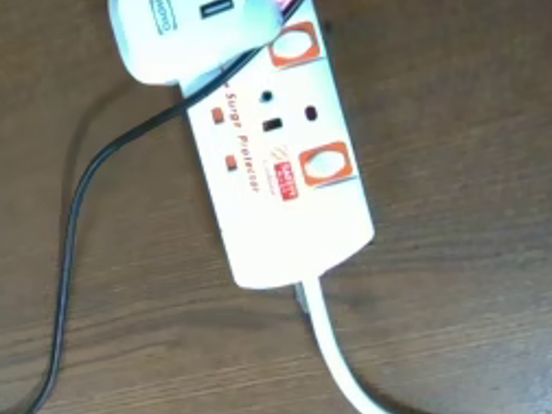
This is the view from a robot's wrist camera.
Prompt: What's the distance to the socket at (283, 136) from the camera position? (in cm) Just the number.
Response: 32.6

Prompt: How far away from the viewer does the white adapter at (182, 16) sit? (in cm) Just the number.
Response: 29.0

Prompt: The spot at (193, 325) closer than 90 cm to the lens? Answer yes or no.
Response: Yes.

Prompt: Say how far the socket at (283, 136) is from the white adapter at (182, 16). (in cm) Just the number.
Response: 7.1

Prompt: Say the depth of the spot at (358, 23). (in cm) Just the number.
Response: 34.5

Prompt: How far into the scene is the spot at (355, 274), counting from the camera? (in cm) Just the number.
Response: 35.6

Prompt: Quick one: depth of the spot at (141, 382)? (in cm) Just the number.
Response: 37.0

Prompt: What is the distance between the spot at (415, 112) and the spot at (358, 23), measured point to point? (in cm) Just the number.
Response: 4.9

